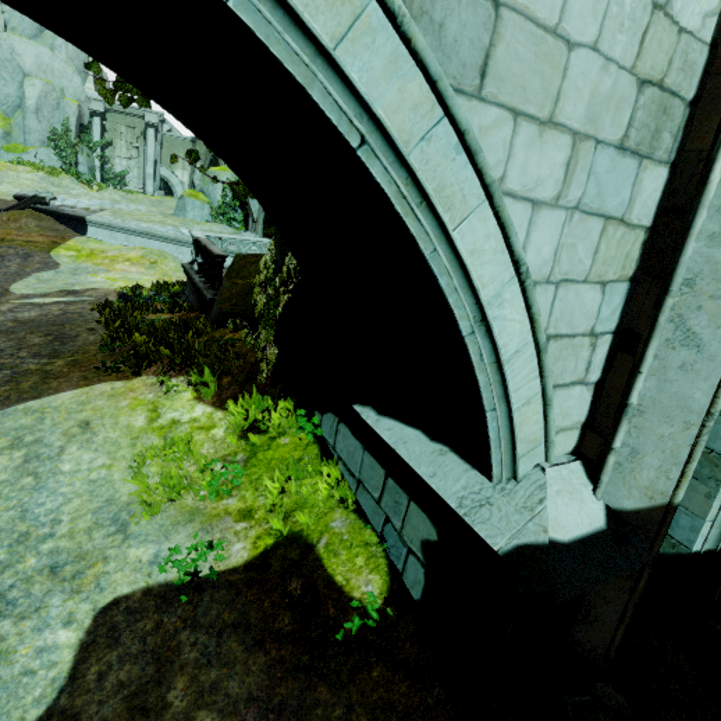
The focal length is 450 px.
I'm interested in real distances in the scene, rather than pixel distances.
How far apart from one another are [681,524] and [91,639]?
18.1ft

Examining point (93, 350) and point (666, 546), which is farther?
point (93, 350)

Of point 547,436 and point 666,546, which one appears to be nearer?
point 547,436

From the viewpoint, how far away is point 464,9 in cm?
196

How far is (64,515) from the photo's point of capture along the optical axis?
5.13 m

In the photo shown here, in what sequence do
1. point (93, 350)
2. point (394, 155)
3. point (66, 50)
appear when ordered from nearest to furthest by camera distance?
point (394, 155) < point (93, 350) < point (66, 50)

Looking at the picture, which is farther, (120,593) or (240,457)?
(240,457)

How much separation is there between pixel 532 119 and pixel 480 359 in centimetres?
149

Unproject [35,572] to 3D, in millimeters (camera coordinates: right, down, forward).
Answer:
(-3222, 2088, 4581)

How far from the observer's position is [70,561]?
15.4 ft

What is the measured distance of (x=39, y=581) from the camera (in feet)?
14.7

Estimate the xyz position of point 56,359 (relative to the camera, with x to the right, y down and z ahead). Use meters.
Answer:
(-5.42, -0.03, 7.95)

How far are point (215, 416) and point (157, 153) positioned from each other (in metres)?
34.2

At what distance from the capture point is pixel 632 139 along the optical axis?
2.82m

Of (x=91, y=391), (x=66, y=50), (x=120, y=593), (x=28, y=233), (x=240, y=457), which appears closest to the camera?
(x=120, y=593)

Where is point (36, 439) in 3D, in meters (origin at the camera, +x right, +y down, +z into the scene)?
(-4.25, 1.02, 5.94)

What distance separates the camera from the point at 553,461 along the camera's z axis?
3.67 meters

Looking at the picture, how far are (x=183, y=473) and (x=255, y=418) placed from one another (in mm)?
1169

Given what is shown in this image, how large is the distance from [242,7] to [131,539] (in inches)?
199

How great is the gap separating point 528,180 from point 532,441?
1985 millimetres

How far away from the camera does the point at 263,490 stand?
547 cm

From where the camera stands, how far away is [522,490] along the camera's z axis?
356 cm

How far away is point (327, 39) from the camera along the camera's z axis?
172 centimetres
